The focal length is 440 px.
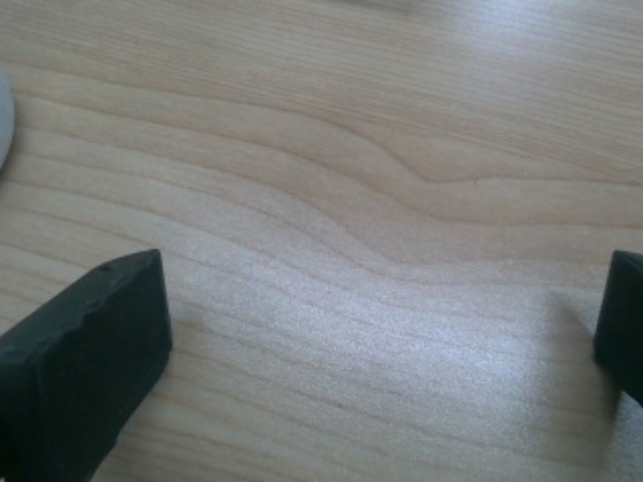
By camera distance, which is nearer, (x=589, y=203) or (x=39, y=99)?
(x=589, y=203)

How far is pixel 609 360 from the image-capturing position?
89mm

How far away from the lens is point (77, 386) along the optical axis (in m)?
0.06

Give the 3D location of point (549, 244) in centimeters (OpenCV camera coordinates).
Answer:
(5.7, 0.1, 10.6)

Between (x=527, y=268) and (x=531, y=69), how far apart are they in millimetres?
67

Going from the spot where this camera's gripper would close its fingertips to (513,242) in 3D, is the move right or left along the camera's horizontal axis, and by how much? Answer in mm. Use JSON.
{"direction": "right", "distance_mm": 33}

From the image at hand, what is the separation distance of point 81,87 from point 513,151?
12.9 cm

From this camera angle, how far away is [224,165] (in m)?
0.12

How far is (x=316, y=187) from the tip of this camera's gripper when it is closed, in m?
0.03

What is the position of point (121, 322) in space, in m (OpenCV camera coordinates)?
(-0.031, 0.013, 0.070)

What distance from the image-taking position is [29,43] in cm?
14.5

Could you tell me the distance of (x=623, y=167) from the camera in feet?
0.38

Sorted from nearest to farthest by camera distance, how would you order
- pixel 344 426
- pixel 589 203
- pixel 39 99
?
pixel 344 426 → pixel 589 203 → pixel 39 99

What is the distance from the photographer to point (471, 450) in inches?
3.42

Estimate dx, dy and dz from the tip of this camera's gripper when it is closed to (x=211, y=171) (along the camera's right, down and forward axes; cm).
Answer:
(-4.4, -2.5, 0.8)

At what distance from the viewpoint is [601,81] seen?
0.13 meters

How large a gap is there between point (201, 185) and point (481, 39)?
99mm

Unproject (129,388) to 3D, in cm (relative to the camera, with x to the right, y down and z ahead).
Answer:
(-3.1, 2.4, 7.3)

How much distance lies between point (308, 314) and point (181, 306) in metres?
0.03

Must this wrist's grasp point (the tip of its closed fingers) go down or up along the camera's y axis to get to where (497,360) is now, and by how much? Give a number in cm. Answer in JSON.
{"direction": "down", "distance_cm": 2.0}

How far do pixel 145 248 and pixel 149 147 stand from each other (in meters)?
0.03

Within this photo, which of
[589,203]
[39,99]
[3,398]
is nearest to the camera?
[3,398]

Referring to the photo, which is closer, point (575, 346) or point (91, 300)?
point (91, 300)

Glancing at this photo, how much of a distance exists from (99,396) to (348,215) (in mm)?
68

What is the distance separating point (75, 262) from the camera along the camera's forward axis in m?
0.11

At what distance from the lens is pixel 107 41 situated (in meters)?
0.14

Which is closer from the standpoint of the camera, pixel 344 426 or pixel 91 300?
pixel 91 300
